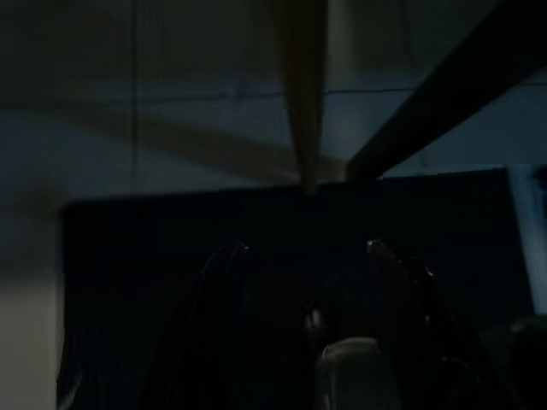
Input: Estimate the distance that separates the surface at (356, 167) and the surface at (307, 324). Measure in mm.
Output: 301
Input: How far from the camera would you say the surface at (356, 167) is? Measure in mm.
Output: 640
Input: Looking at this photo, what's the depth of the surface at (61, 266)? Measure in mm.
Output: 636
Input: Need depth of the surface at (307, 324) from the camera. Measure in mm.
Output: 630
Input: The surface at (258, 125): less than 310 mm from camera? (yes/no)
Output: No.
